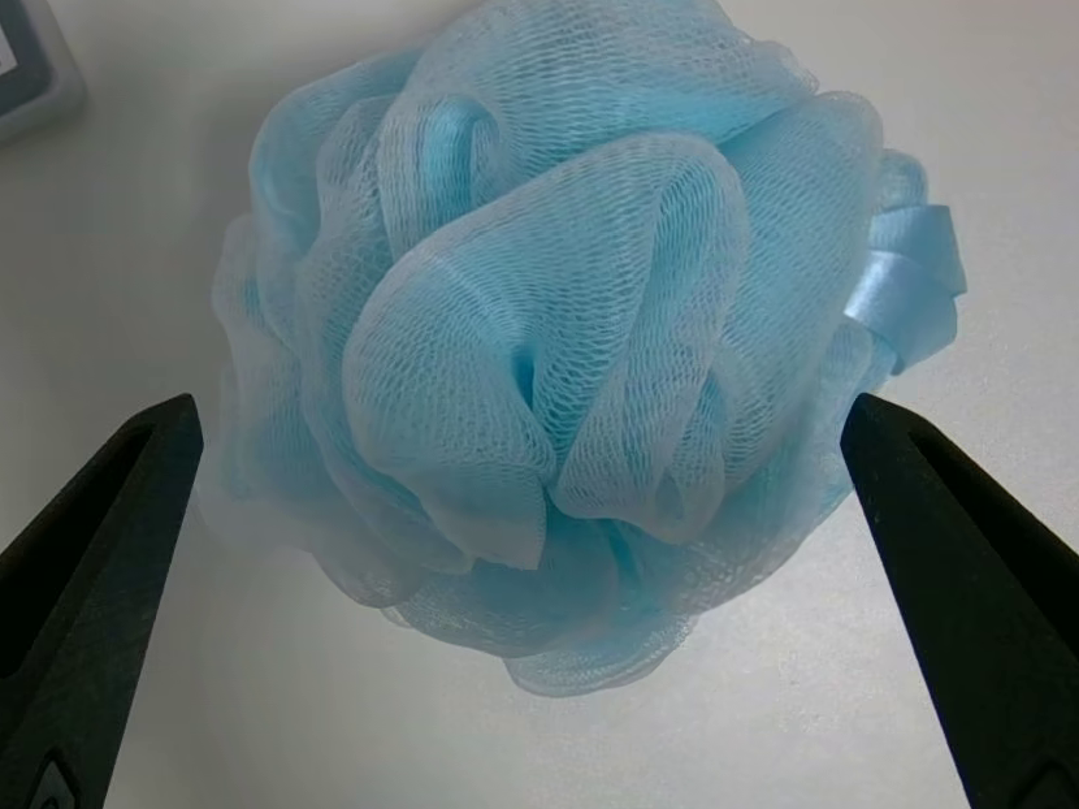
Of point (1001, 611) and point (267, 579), point (267, 579) is lower.
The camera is 236 mm above the table.
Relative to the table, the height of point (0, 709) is 170 mm.
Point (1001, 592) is 152 mm above the table.
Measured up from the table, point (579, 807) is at 0 mm.
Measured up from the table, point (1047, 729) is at 161 mm.
